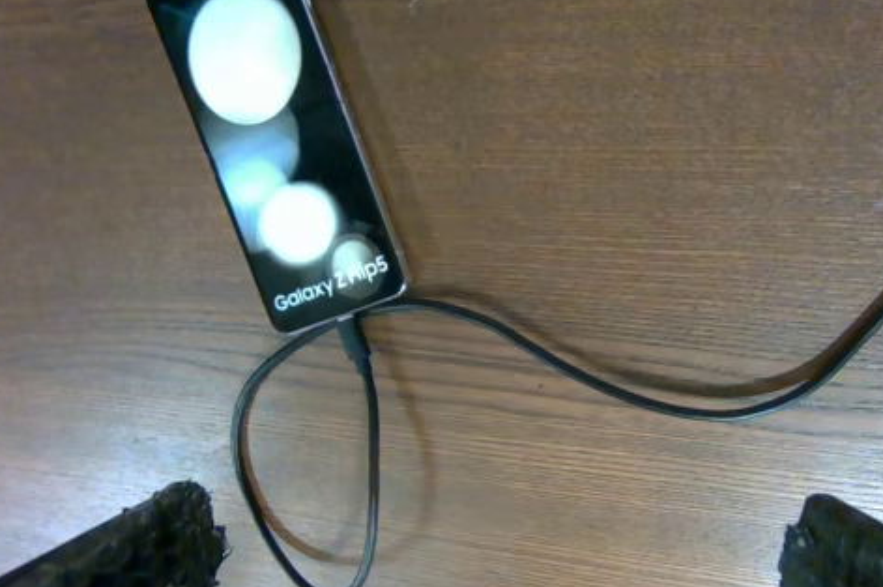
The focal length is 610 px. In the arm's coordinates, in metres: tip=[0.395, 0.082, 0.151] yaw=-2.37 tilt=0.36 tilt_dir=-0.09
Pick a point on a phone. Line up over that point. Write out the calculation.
Phone: at (234, 15)
Going straight down, the gripper lands at: (604, 323)
Gap right in the image ≈ -0.158 m
Gap up in the image ≈ 0.126 m
Image right, in the arm's axes = (cos(yaw), sin(yaw)) = (cos(-2.37), sin(-2.37)) = (-0.717, -0.697)
Image up, in the arm's axes = (-sin(yaw), cos(yaw)) = (0.697, -0.717)
Move = gap right × image right + gap up × image up = -0.158 × (-0.717, -0.697) + 0.126 × (0.697, -0.717) = (0.201, 0.020) m
New position = tip + move = (0.395, 0.082) + (0.201, 0.020) = (0.596, 0.102) m
Distance to move = √(0.201² + 0.020²) = 0.202 m
Lined up to begin with (within 0.02 m)? 0.202 ≥ 0.02, so no
